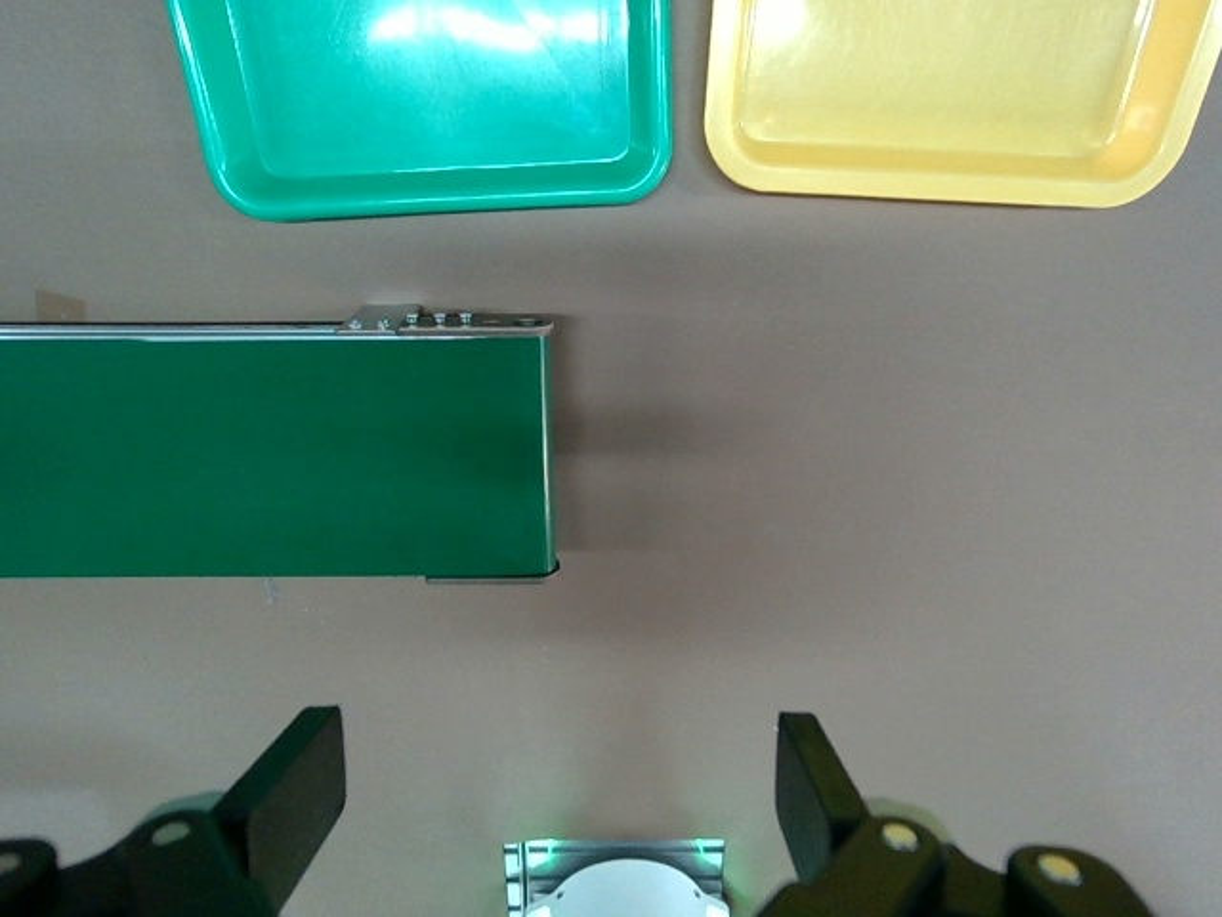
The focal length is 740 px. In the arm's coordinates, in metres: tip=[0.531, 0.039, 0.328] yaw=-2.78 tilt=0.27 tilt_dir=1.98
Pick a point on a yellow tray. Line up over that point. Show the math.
Yellow tray: at (1054, 104)
Going straight down, the gripper lands at: (585, 357)
Offset right in the image ≈ 0.267 m
Offset up in the image ≈ 0.145 m
Image right, in the arm's axes = (cos(yaw), sin(yaw)) = (cos(-2.78), sin(-2.78)) = (-0.935, -0.354)
Image up, in the arm's axes = (-sin(yaw), cos(yaw)) = (0.354, -0.935)
Move = offset right × image right + offset up × image up = 0.267 × (-0.935, -0.354) + 0.145 × (0.354, -0.935) = (-0.198, -0.230) m
Target = tip + move = (0.531, 0.039) + (-0.198, -0.230) = (0.333, -0.191) m
Length of the move = √((-0.198)² + (-0.230)²) = 0.303 m
Lined up before the move (within 0.02 m)? 0.303 ≥ 0.02, so no
